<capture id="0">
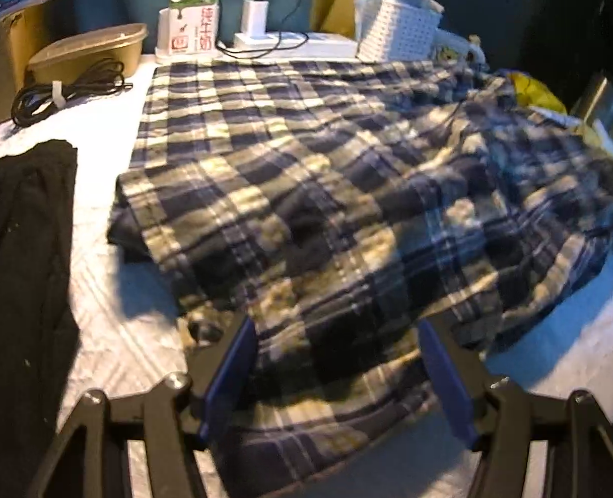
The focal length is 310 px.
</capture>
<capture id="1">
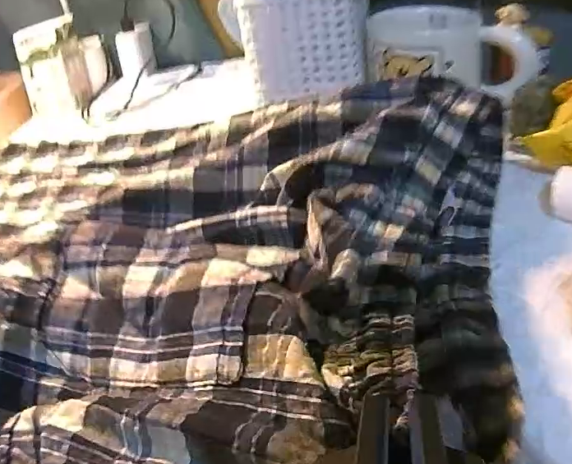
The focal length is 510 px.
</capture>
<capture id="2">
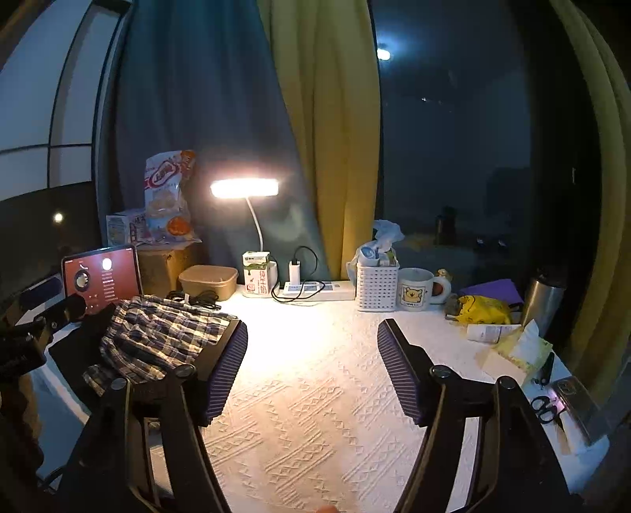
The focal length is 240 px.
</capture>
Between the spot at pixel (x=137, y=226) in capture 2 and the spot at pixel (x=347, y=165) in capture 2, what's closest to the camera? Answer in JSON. {"result": "spot at pixel (x=347, y=165) in capture 2"}
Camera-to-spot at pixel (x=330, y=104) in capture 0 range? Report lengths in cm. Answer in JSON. {"result_cm": 26.7}
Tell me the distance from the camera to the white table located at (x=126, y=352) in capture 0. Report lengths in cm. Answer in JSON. {"result_cm": 11.9}
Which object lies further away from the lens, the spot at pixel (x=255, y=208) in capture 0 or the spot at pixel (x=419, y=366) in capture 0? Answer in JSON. {"result": "spot at pixel (x=255, y=208) in capture 0"}
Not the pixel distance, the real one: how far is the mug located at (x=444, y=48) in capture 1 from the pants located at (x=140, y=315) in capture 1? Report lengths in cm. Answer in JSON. {"result_cm": 28.8}
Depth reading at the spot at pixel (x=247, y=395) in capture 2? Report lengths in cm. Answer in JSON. {"result_cm": 30.8}
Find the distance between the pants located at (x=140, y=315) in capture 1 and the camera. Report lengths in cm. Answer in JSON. {"result_cm": 23.9}
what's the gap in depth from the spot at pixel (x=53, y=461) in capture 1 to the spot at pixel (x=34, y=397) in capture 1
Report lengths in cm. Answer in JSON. {"result_cm": 4.9}
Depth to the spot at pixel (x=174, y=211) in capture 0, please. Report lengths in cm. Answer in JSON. {"result_cm": 13.7}
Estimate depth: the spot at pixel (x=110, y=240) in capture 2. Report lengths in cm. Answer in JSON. {"result_cm": 60.8}
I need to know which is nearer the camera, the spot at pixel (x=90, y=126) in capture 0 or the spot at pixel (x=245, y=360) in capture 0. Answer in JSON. {"result": "spot at pixel (x=245, y=360) in capture 0"}
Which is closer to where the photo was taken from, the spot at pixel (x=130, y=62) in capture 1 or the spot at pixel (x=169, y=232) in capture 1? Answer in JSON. {"result": "spot at pixel (x=169, y=232) in capture 1"}
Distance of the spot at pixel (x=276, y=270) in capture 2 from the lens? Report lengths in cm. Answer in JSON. {"result_cm": 67.9}
